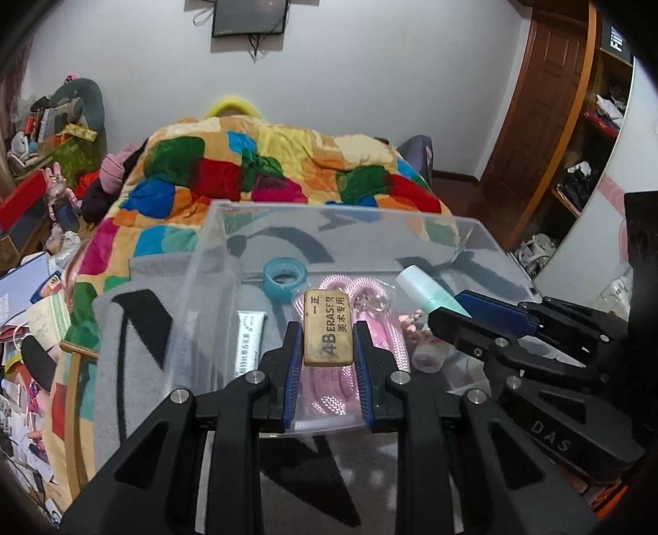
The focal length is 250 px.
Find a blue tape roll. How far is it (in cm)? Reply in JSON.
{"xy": [282, 278], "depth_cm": 21.9}
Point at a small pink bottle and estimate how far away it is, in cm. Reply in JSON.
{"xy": [428, 358], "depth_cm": 16.7}
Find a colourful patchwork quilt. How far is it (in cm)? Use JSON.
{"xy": [288, 165], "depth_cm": 69.0}
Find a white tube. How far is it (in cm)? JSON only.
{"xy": [249, 344], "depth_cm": 16.9}
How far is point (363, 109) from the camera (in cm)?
144.3
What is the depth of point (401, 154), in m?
1.612
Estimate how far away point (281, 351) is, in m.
0.095
